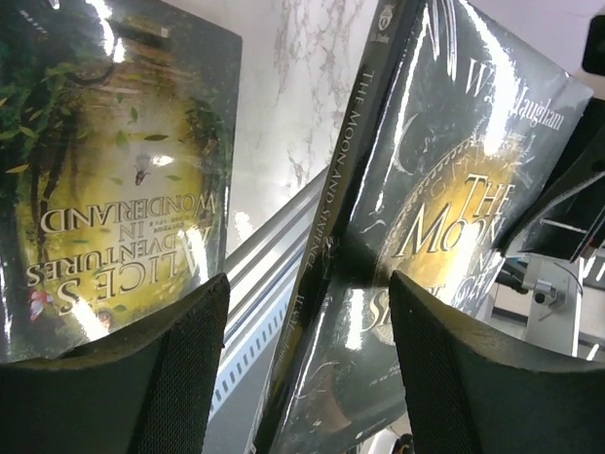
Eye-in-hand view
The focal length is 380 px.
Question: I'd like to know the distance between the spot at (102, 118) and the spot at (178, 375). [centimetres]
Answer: 14.5 cm

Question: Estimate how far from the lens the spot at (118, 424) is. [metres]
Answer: 0.065 m

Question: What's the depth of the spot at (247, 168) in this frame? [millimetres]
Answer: 321 mm

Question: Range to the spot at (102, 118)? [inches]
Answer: 7.3 in

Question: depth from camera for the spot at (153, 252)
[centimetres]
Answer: 23.4 cm

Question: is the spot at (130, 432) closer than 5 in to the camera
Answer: yep

